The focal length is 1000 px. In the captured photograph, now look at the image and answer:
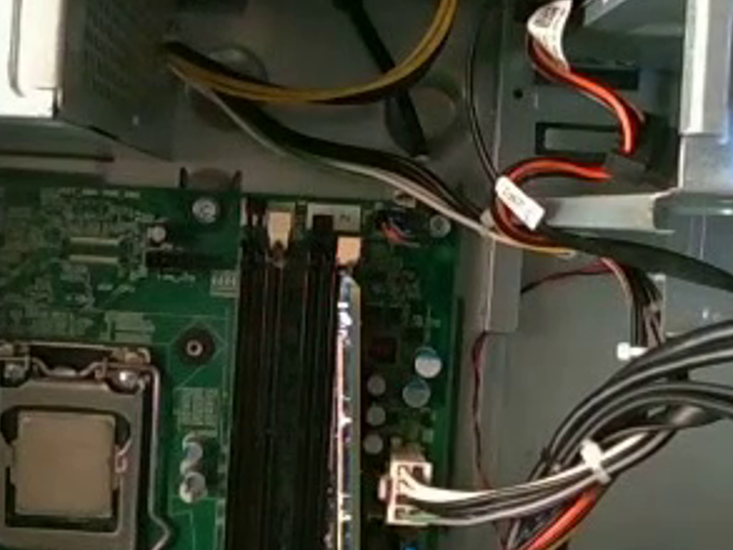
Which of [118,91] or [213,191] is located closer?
[118,91]

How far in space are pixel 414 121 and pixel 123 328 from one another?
112mm

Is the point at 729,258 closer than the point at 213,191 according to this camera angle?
Yes

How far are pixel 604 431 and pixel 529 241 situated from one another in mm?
59

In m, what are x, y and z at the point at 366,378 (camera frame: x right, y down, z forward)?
(0.000, 0.031, 0.304)

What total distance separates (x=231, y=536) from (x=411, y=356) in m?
0.079

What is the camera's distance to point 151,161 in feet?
1.019

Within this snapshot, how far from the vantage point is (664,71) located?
1.042 feet

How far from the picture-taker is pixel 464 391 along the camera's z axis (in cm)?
32.6

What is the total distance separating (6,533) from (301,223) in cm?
13.2

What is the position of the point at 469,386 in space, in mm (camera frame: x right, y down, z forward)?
(33, 36, 326)

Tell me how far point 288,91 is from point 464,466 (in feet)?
0.438

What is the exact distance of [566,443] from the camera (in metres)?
0.273

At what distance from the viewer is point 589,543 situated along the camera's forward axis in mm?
342

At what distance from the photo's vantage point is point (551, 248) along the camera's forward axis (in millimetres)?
291

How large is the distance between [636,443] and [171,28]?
7.01 inches

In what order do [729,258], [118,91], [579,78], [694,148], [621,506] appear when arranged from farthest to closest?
[621,506] → [729,258] → [579,78] → [118,91] → [694,148]

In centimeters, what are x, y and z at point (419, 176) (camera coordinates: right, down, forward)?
(1.6, -3.0, 30.4)

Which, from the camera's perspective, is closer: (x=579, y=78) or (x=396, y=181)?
(x=579, y=78)

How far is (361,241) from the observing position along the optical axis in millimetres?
290

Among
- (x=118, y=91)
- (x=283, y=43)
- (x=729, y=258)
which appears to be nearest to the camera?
(x=118, y=91)

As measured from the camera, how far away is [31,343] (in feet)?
0.986

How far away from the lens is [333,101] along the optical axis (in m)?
0.281
